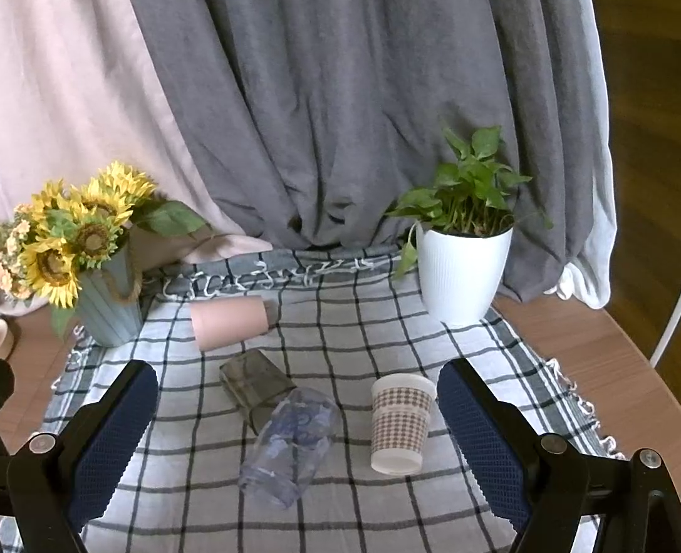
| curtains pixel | (x=292, y=47) |
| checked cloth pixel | (x=192, y=535) |
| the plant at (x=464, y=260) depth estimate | 48 cm. |
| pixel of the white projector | Can't see any white projector. |
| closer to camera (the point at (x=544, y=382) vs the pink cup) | The point at (x=544, y=382). |
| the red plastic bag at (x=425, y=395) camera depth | Not in frame. |
